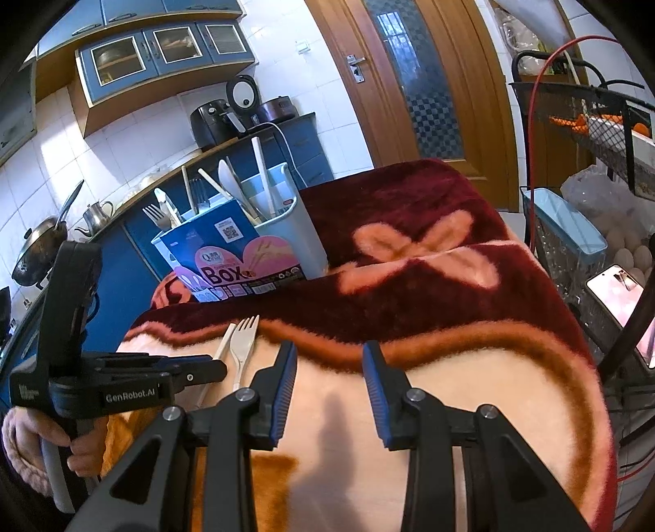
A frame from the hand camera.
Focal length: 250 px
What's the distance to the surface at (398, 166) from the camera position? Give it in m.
Around 0.44 meters.
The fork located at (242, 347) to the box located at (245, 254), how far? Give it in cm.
approx 9 centimeters
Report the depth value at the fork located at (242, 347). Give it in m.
Maybe 0.21 meters.
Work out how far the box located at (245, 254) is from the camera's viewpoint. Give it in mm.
Somewhere near 230 millimeters.
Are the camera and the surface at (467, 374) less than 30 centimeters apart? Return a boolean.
True
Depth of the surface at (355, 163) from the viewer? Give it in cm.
It's roughly 144 centimeters from the lens.
